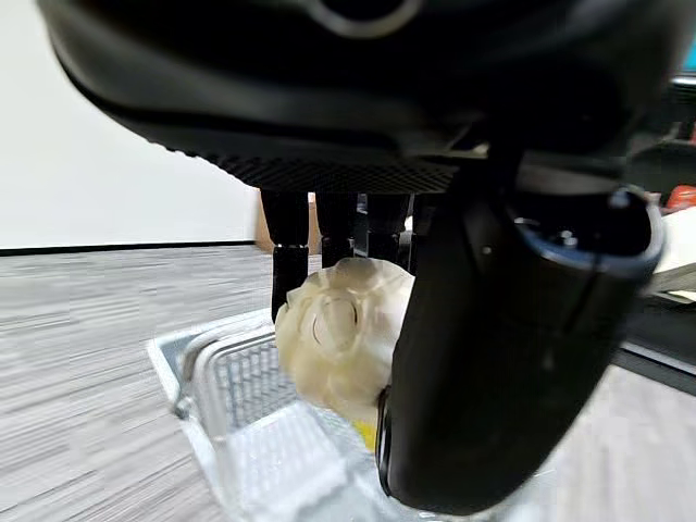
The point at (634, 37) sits 1.6 inches from the camera.
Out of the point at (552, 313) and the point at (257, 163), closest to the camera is the point at (552, 313).
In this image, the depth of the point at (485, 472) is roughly 2.6 inches.
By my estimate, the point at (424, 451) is 2.7 inches from the camera.
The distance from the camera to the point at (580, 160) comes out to 2.0 inches.
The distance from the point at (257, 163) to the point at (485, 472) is 3.1 inches.
